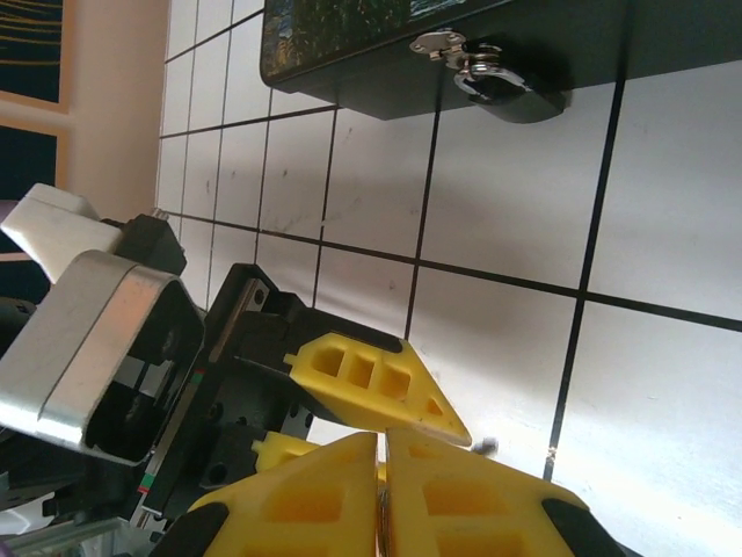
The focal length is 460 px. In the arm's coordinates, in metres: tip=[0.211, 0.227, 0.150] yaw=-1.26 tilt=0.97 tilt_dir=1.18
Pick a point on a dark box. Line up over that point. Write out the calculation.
Dark box: at (348, 70)
Spot straight below the gripper: (635, 386)
Gap right in the image: about -0.079 m
Gap up in the image: about 0.140 m
Image right, in the arm's axes = (cos(yaw), sin(yaw)) = (cos(-1.26), sin(-1.26)) = (0.306, -0.952)
Image up, in the arm's axes = (-sin(yaw), cos(yaw)) = (0.952, 0.306)
Move = gap right * image right + gap up * image up = -0.079 * (0.306, -0.952) + 0.140 * (0.952, 0.306) = (0.109, 0.118) m
Target = tip + move = (0.211, 0.227) + (0.109, 0.118) = (0.320, 0.345) m
Length of the move = sqrt(0.109^2 + 0.118^2) = 0.161 m
Lined up to begin with (within 0.02 m)? 0.161 >= 0.02, so no
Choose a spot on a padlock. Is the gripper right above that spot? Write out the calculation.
Padlock: at (478, 70)
Spot straight below the gripper: (635, 386)
Gap right in the image: about -0.025 m
Gap up in the image: about 0.124 m
Image right, in the arm's axes = (cos(yaw), sin(yaw)) = (cos(-1.26), sin(-1.26)) = (0.306, -0.952)
Image up, in the arm's axes = (-sin(yaw), cos(yaw)) = (0.952, 0.306)
Move = gap right * image right + gap up * image up = -0.025 * (0.306, -0.952) + 0.124 * (0.952, 0.306) = (0.110, 0.062) m
Target = tip + move = (0.211, 0.227) + (0.110, 0.062) = (0.321, 0.289) m
Length of the move = sqrt(0.110^2 + 0.062^2) = 0.126 m
Lined up (within 0.02 m)? 0.126 >= 0.02, so no
